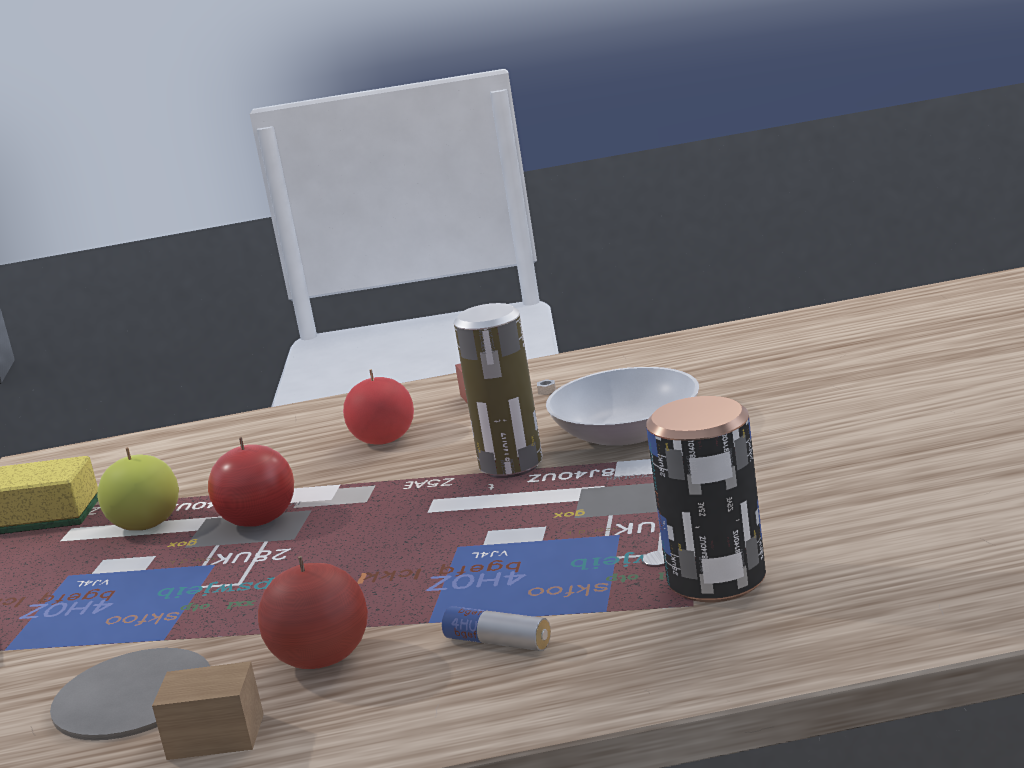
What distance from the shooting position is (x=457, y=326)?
122.3 cm

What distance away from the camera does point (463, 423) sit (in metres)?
1.387

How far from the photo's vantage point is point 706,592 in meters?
1.009

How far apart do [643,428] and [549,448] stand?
95mm

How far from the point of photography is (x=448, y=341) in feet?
8.165

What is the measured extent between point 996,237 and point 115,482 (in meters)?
3.308

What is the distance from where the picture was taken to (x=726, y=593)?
100.7 cm

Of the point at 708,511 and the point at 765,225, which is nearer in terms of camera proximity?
the point at 708,511

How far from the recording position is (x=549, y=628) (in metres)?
0.995

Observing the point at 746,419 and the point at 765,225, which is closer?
the point at 746,419

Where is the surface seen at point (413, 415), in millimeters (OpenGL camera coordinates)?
(-87, -28, -1369)

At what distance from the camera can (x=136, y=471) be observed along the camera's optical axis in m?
1.244

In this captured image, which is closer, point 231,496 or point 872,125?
point 231,496

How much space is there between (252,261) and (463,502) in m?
3.980

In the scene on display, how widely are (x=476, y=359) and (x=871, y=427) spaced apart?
32.0 centimetres

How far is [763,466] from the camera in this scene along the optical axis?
47.35 inches

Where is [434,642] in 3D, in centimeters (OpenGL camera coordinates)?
(-5.1, -17.0, -102.2)
